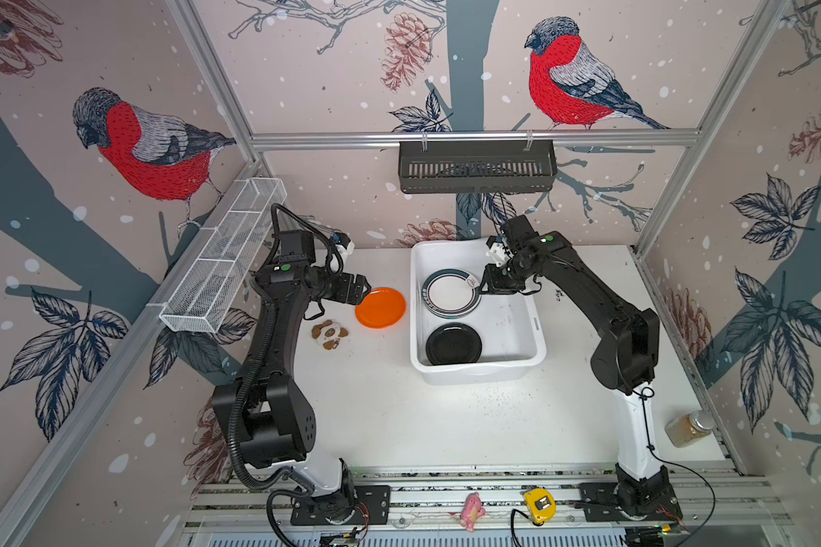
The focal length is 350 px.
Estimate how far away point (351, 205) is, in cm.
113.8
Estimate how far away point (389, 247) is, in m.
1.273
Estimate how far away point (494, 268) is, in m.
0.835
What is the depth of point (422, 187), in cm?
93.0
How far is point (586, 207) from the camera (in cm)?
115.5
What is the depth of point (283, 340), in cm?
49.9
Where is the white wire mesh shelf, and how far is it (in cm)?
(254, 202), 92.6 cm
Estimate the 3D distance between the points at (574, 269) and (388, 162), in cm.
64.4
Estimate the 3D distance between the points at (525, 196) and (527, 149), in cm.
20.0
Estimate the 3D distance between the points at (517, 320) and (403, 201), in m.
0.517
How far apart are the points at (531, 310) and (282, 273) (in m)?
0.584
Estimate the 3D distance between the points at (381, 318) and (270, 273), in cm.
48.1
